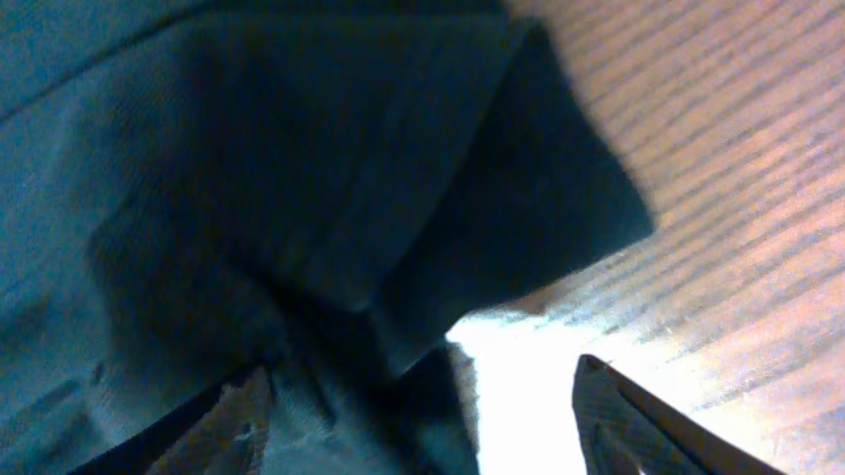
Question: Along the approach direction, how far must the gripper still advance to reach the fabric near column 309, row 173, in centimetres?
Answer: 3.4 centimetres

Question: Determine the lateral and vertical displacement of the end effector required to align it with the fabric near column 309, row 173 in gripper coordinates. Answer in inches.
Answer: left 1.1 inches, then up 1.6 inches

